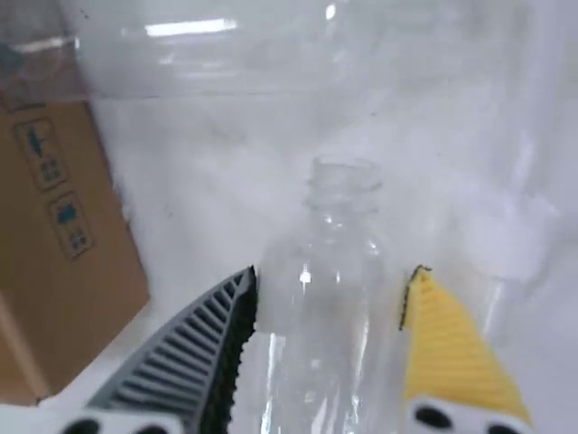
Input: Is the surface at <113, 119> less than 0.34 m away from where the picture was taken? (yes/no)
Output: yes
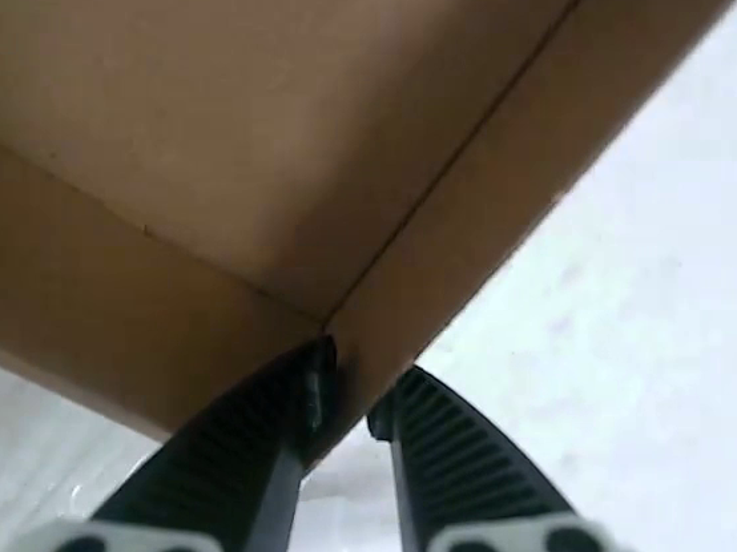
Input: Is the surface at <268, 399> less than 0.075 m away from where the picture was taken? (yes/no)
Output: no
